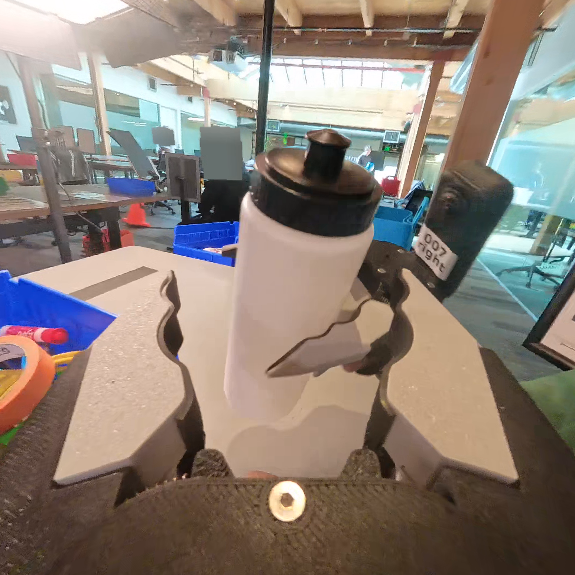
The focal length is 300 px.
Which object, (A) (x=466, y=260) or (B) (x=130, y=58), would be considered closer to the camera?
(A) (x=466, y=260)

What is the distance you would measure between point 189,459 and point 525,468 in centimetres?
7.3

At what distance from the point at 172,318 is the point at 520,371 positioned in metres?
2.494

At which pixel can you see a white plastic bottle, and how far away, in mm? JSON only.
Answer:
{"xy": [296, 309], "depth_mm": 156}

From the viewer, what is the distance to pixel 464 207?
0.634ft

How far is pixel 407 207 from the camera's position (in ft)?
8.968

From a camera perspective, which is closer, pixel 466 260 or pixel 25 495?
pixel 25 495

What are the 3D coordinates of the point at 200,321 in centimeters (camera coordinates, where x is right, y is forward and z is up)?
(-14.9, 50.9, -6.1)

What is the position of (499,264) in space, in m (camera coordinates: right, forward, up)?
(3.019, 4.294, 0.307)

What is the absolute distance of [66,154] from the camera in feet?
10.897

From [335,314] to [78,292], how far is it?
0.569 meters

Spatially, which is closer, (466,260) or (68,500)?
(68,500)

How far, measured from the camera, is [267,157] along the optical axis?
0.133 m

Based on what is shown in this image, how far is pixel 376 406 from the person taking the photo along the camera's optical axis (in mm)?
75

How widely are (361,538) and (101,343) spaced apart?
83mm

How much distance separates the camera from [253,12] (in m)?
5.107

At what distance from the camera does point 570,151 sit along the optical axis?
3.226 meters

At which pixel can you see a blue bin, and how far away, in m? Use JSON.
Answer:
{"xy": [7, 302], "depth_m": 0.380}

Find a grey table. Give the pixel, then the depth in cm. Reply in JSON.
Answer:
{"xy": [103, 275], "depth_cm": 64.4}

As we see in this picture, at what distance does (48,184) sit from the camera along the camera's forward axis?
665mm
